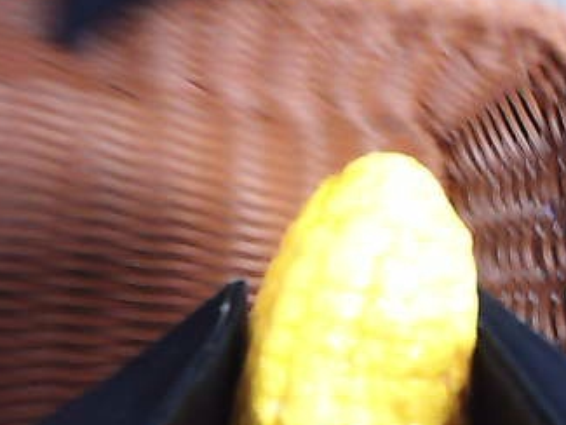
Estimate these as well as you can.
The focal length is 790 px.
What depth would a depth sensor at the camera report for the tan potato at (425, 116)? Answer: no tan potato in this image
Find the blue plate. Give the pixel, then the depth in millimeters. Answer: not in this picture
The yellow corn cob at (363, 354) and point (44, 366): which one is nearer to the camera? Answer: the yellow corn cob at (363, 354)
